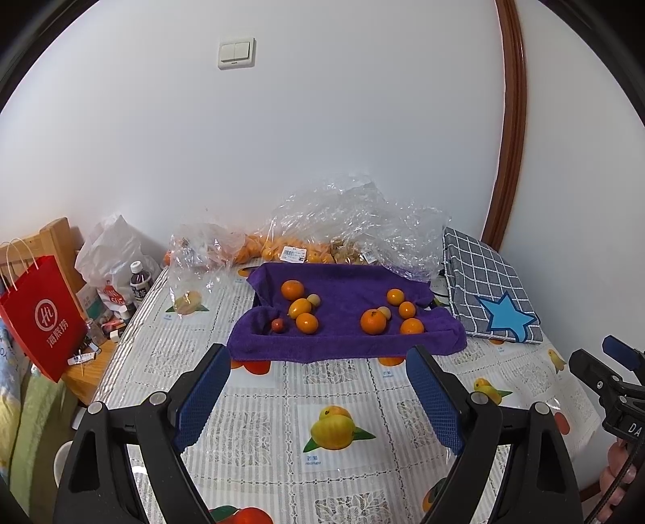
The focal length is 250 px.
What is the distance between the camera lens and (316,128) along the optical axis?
523mm

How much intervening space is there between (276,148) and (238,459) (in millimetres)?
618

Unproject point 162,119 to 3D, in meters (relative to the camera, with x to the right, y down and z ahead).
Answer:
(-0.402, -0.413, 0.445)

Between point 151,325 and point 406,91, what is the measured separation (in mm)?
783

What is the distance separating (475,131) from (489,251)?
36.4cm

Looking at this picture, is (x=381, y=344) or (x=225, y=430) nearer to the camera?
(x=225, y=430)

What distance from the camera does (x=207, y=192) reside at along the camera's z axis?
577mm

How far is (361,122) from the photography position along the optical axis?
0.521 m

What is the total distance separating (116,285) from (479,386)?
2.664 ft

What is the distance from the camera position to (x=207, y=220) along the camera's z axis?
0.618 meters

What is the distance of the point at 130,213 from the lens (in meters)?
0.567

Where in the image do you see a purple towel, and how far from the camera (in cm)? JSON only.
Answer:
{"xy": [342, 339], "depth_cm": 34.7}

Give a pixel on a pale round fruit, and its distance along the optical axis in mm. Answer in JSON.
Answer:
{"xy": [314, 300], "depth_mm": 442}

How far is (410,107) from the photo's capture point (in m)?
0.498

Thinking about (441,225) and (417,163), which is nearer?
(441,225)

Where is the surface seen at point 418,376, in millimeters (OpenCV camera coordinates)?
(44, 42, 97)

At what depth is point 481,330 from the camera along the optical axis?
0.389 m

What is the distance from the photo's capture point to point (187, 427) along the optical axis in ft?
0.208

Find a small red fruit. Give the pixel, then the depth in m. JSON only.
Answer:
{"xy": [277, 325], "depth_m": 0.381}

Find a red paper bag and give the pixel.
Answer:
[40, 318]

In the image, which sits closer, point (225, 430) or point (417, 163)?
point (225, 430)

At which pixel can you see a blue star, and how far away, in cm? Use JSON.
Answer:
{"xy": [506, 316], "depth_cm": 41.9}
